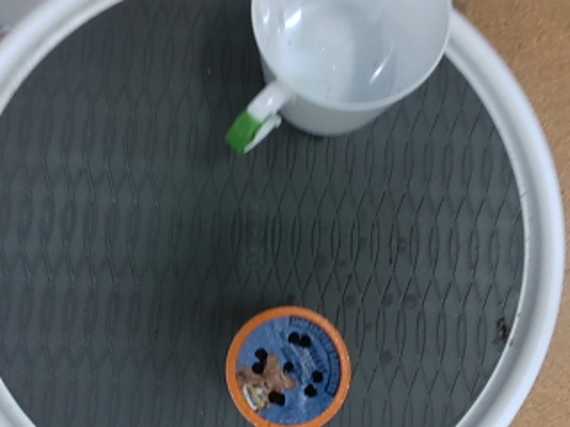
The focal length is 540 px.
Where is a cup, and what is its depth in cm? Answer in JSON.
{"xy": [348, 63], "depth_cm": 26.7}
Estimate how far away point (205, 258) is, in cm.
26.6
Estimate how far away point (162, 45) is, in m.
0.274
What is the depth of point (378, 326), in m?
0.267
